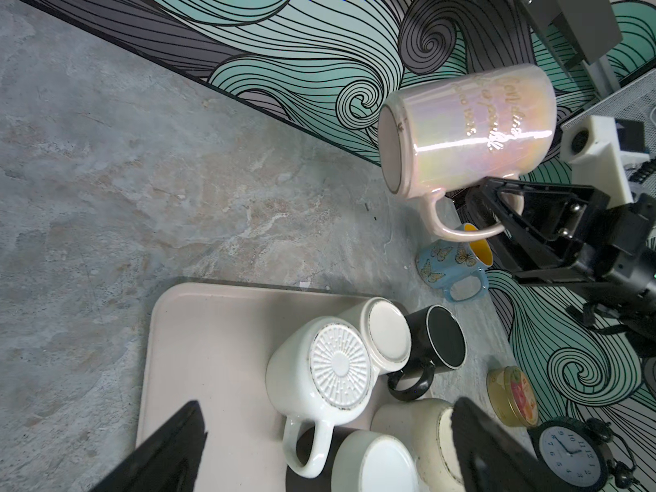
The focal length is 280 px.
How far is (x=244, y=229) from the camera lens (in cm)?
37.4

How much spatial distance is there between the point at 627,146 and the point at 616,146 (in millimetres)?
11

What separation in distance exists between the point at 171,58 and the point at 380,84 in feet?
1.203

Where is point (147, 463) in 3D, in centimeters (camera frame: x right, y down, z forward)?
(-4.4, 4.9, 6.6)

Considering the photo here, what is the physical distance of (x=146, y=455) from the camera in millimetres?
68

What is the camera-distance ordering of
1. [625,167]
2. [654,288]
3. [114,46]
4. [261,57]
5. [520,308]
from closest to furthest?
1. [654,288]
2. [625,167]
3. [114,46]
4. [261,57]
5. [520,308]

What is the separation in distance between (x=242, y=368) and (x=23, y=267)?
20.6 cm

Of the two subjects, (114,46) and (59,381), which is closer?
(59,381)

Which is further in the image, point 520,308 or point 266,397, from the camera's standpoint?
point 520,308

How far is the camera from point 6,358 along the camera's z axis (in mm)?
204

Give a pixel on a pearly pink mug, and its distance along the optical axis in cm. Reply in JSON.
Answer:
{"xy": [467, 132], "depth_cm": 21.7}

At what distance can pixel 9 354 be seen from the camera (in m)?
0.205

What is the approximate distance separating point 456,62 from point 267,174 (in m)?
0.419

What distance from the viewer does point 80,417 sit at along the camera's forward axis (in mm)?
211

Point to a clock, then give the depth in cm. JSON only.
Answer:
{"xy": [569, 447], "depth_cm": 49.5}

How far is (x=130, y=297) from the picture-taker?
0.266 metres

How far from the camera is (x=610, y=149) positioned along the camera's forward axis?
23.2cm

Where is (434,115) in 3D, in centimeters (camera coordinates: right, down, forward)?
(8.1, -9.3, 21.4)

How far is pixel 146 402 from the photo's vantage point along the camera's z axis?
9.18 inches
